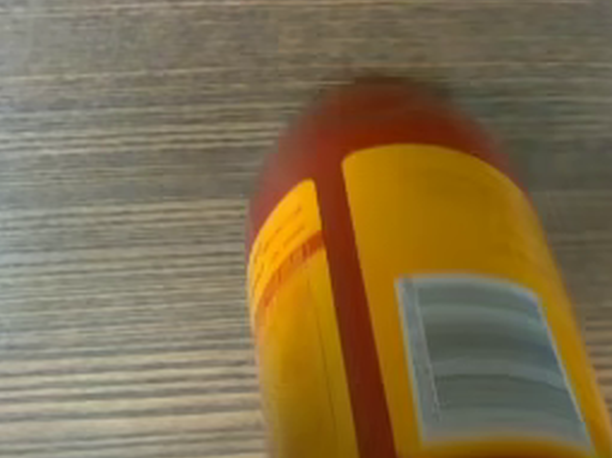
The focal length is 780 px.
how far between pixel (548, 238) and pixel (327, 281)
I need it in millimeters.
About 107 mm.
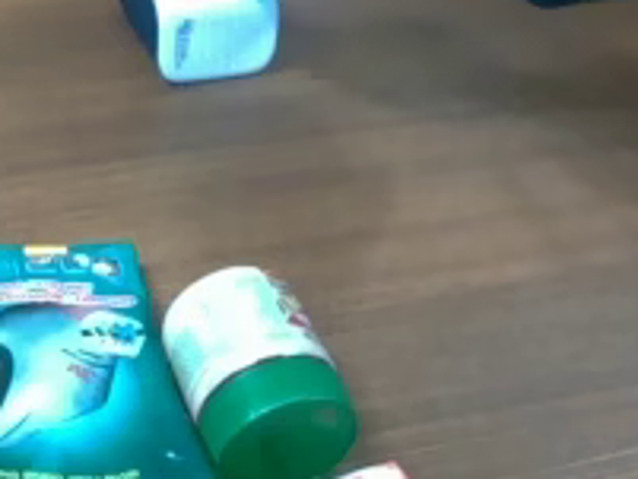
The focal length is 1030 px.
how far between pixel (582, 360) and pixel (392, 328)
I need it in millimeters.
About 98 mm.
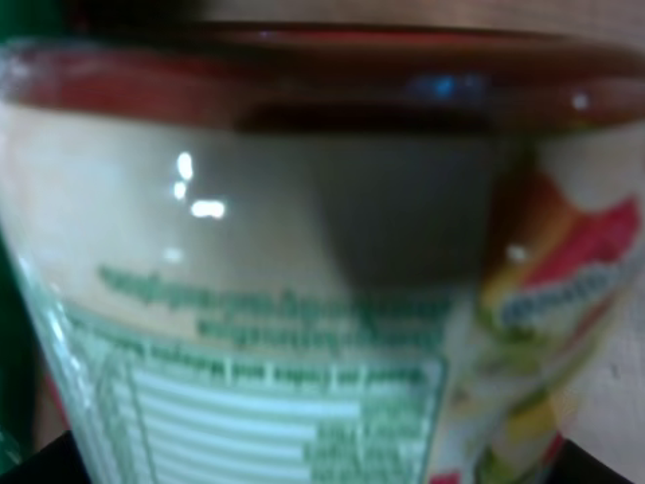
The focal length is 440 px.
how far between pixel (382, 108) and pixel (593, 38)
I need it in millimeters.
About 44 mm.
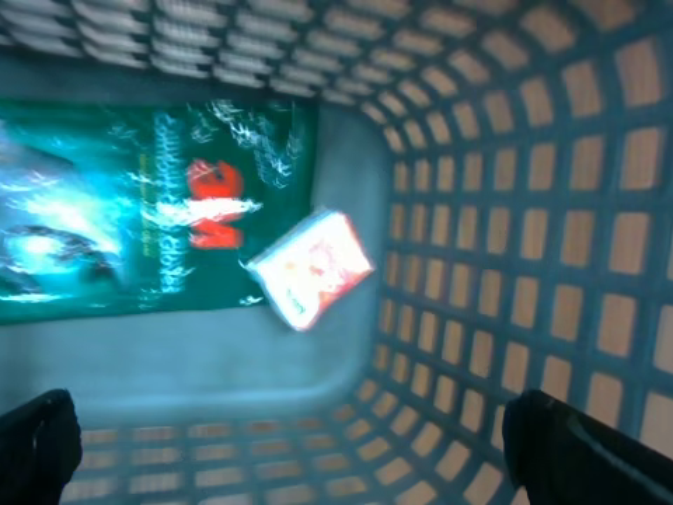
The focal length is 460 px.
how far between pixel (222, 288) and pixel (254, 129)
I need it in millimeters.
About 107 mm.
